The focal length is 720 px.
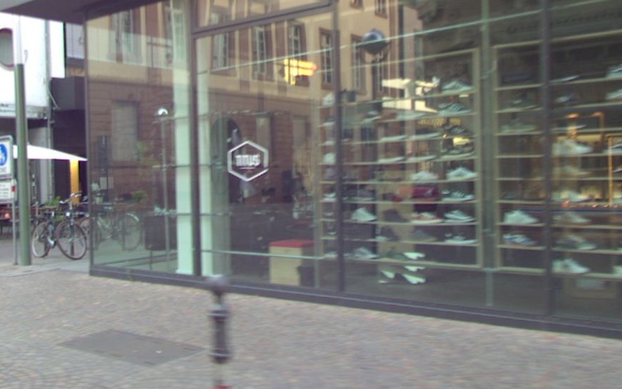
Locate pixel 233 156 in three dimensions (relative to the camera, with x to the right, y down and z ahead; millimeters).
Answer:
(-1100, -525, 10053)

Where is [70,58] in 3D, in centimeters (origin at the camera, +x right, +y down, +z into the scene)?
(-793, -438, 2273)

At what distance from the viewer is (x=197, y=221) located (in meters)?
8.71

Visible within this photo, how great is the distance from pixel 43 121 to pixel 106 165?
119 inches

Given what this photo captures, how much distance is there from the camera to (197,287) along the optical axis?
8820 millimetres

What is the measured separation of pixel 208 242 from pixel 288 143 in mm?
1645

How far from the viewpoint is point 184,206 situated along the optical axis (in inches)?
373

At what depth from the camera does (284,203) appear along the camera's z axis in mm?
9442

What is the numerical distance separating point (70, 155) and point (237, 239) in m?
14.9

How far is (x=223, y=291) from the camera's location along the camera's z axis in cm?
851

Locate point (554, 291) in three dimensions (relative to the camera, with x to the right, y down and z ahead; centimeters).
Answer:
(201, 79, 654)

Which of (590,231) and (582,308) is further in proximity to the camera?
(590,231)

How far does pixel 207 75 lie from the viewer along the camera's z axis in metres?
9.18

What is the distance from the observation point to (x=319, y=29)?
11822 mm

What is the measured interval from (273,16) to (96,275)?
14.5ft

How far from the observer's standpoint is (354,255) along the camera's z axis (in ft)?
25.2

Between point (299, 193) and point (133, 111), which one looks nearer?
point (299, 193)

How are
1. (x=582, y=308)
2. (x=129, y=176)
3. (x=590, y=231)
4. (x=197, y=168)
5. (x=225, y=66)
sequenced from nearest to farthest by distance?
(x=582, y=308) < (x=590, y=231) < (x=197, y=168) < (x=225, y=66) < (x=129, y=176)

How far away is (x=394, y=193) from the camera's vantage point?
8.78 meters

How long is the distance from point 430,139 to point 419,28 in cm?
582

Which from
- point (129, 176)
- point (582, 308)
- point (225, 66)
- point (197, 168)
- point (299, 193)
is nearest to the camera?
point (582, 308)

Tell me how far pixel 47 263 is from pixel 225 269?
445 centimetres
